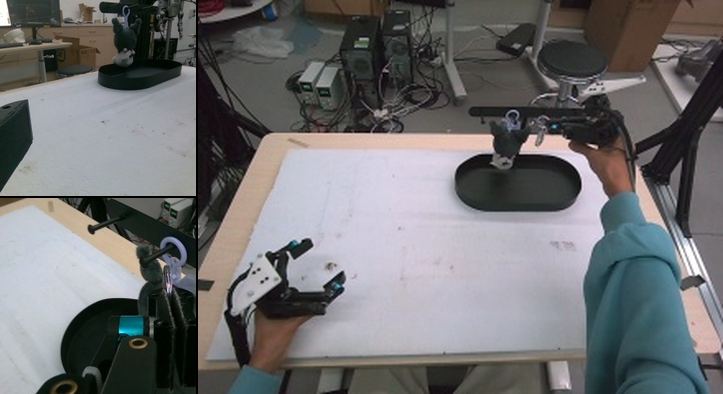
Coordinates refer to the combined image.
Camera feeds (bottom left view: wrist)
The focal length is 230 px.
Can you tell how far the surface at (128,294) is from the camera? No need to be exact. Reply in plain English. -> Roughly 39 cm from the viewpoint.
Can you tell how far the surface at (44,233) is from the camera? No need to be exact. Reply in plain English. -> Roughly 55 cm from the viewpoint.
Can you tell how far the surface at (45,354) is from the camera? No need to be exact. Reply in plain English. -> Roughly 34 cm from the viewpoint.
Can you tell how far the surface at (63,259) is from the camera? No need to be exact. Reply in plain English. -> Roughly 48 cm from the viewpoint.
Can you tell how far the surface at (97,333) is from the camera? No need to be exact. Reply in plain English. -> Roughly 35 cm from the viewpoint.
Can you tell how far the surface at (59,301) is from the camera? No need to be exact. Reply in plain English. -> Roughly 41 cm from the viewpoint.
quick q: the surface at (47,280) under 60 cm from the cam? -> Yes
